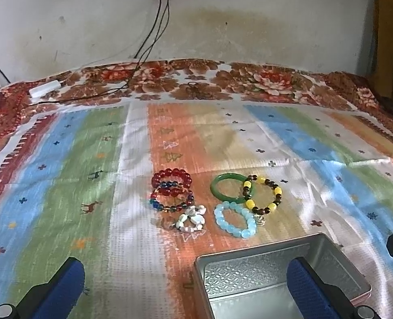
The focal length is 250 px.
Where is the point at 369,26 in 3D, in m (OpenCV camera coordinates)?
(1.059, -0.856, 1.092)

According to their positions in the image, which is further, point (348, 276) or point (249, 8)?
point (249, 8)

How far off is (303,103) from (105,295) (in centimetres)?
99.9

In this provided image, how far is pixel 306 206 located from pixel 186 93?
65.8 centimetres

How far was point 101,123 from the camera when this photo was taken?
25.54 inches

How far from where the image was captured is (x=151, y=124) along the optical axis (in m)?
0.64

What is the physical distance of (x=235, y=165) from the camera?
0.47 metres

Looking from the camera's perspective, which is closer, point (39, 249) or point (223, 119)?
point (39, 249)

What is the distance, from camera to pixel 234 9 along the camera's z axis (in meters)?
1.02

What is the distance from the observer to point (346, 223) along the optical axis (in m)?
0.34

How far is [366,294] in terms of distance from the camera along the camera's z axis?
0.15 m

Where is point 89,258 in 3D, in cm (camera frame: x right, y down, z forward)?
(-12.7, 11.5, 25.9)

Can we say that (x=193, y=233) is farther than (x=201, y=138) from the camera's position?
No

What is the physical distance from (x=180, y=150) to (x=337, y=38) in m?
1.24

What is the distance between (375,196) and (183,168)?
398 millimetres

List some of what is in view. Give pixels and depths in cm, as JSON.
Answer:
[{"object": "striped cloth", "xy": [60, 207], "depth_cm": 34.3}]

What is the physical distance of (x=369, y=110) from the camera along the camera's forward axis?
98.8 cm

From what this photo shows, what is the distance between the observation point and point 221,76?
1045mm
